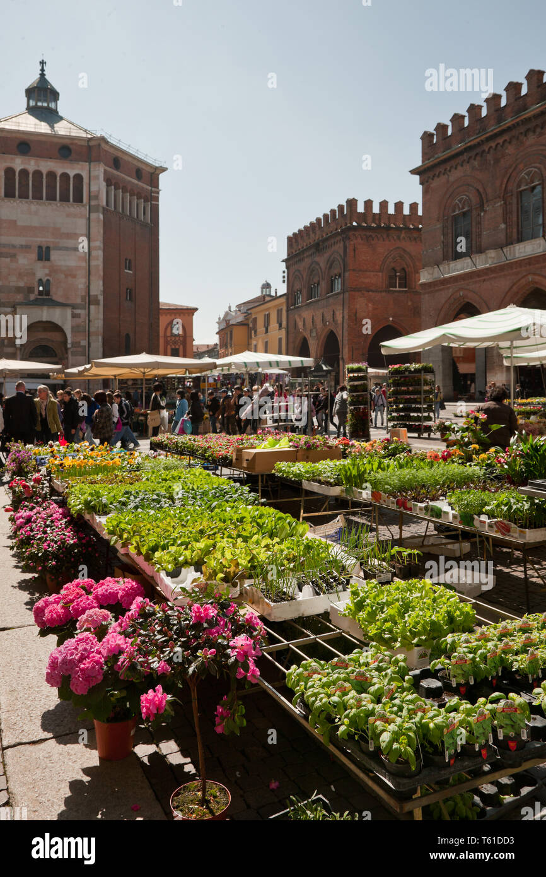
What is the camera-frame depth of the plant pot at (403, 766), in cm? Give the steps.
Edges: (380, 759), (422, 763)
Physical span across the line of sight ≈ 15.3 cm
Span in pixels = √((422 - 380)² + (763 - 759)²) = 42 px
Focal length ≈ 630 px
Distance = focal length × physical span / span in pixels = 630 × 15.3 / 42 = 229.5 cm
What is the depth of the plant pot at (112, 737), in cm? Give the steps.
Edges: (114, 722), (114, 761)
Physical span across the line of sight ≈ 21.4 cm
Span in pixels = 761 - 722 = 39 px
Distance = focal length × physical span / span in pixels = 630 × 21.4 / 39 = 345.7 cm
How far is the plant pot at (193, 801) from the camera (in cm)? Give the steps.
Edges: (170, 800), (231, 799)
Physical span across the line of sight ≈ 26.8 cm
Span in pixels = √((231 - 170)² + (800 - 799)²) = 61 px
Distance = focal length × physical span / span in pixels = 630 × 26.8 / 61 = 276.8 cm
